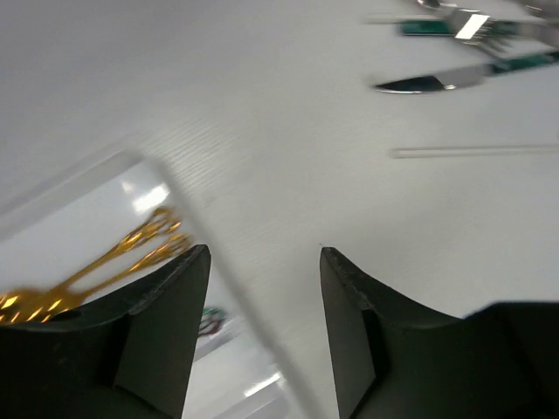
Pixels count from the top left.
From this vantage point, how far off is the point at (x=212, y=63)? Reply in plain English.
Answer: It's 30.7 cm away.
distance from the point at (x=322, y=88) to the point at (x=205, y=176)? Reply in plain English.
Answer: Looks like 13.5 cm.
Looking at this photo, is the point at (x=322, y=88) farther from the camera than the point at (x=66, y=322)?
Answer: yep
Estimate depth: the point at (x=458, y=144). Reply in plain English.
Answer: The point at (x=458, y=144) sits about 32.9 cm away.
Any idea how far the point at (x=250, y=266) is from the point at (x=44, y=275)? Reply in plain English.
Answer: Around 18.0 cm, point to point.
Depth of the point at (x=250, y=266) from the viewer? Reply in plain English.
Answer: Its depth is about 31.4 cm.
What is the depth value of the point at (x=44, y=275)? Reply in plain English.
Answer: 29.5 cm, roughly.
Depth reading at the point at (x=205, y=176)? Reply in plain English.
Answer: Around 30.9 cm.
